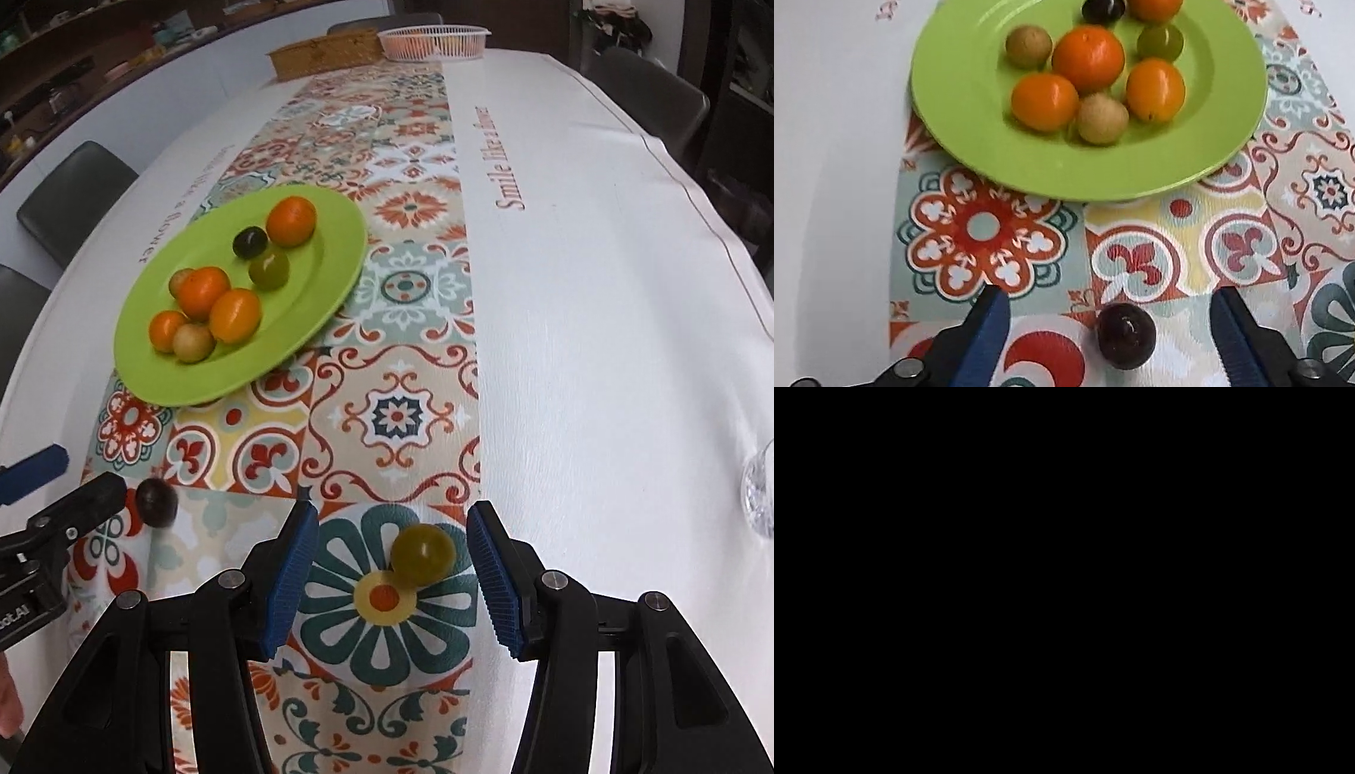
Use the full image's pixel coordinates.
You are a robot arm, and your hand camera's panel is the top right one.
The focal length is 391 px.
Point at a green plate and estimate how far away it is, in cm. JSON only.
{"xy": [963, 116], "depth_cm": 19.4}
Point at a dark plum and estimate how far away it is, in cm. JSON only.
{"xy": [1124, 334], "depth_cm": 14.6}
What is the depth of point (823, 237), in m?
0.17
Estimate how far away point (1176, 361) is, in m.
0.16
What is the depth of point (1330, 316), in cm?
17.7
